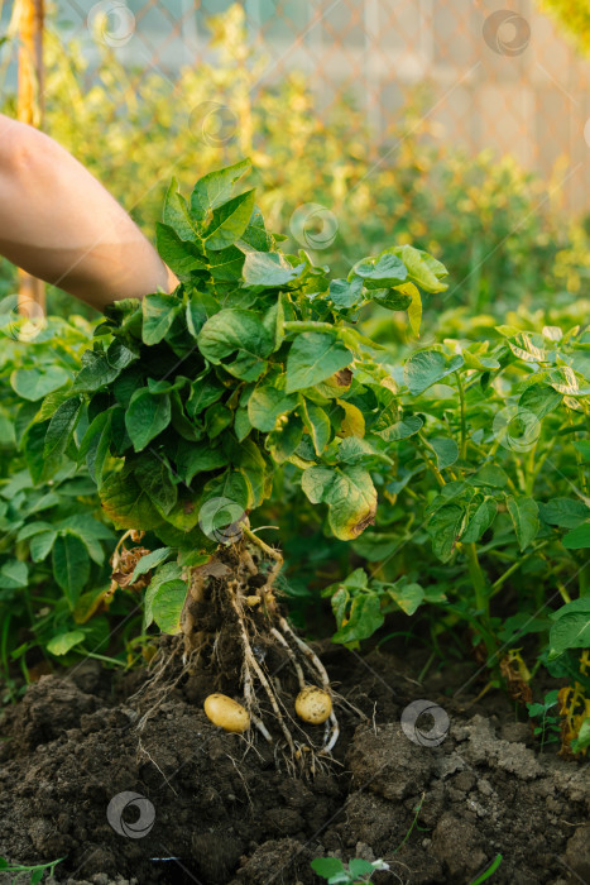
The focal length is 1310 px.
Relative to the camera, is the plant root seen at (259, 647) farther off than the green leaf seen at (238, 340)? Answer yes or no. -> Yes
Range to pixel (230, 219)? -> 110.9 centimetres
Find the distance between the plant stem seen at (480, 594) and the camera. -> 134.6 centimetres
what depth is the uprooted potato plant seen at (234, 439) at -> 112.4 centimetres
